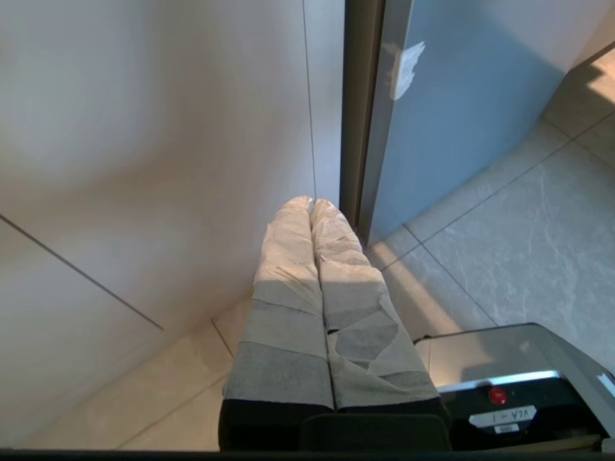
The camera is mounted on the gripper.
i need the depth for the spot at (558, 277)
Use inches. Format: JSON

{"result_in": 46.6}

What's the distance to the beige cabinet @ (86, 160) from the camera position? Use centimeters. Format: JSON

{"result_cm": 51.2}

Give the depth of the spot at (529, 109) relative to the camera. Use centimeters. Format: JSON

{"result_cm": 114.6}

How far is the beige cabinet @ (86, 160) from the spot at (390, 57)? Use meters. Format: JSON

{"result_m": 0.455}

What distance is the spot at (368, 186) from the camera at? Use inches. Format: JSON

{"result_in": 37.9}

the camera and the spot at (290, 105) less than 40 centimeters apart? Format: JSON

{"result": false}

